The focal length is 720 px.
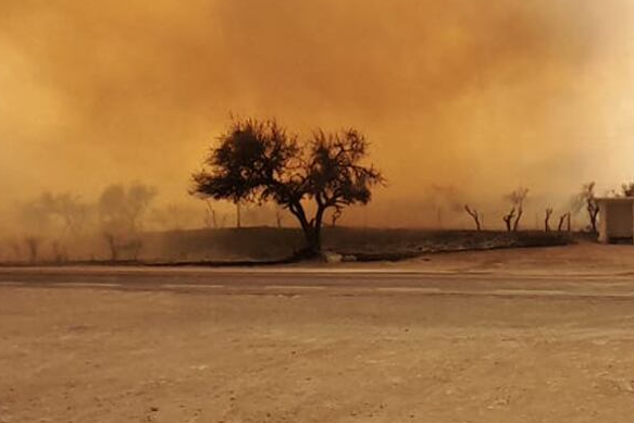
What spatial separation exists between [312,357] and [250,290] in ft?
26.2

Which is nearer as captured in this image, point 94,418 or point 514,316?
point 94,418

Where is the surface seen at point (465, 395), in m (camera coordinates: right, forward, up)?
(1.33, 6.24, -1.64)

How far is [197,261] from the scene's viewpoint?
3542 centimetres

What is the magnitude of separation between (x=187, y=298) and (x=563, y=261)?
17401mm

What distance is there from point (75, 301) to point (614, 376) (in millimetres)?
10580

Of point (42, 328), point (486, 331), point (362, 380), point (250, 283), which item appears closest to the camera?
point (362, 380)

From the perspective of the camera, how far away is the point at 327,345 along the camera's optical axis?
9011 millimetres

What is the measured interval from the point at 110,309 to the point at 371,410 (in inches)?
319

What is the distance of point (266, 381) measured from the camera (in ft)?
23.9

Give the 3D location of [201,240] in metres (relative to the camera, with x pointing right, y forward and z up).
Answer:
(-6.56, 44.98, -1.81)

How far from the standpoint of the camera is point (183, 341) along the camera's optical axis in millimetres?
9693

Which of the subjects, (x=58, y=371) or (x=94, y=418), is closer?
(x=94, y=418)

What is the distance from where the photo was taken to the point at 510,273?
21.7 meters

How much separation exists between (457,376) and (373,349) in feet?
5.86

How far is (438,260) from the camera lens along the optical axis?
29.9 meters

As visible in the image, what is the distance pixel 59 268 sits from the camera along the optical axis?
2961 cm

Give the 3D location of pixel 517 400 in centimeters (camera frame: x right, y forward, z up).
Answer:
(172, 596, -163)

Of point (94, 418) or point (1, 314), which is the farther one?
point (1, 314)

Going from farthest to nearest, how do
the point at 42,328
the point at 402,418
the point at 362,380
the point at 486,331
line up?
the point at 42,328
the point at 486,331
the point at 362,380
the point at 402,418

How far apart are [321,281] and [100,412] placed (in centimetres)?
1249

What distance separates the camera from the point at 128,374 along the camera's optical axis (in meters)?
7.89

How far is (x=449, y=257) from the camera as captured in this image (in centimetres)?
3151
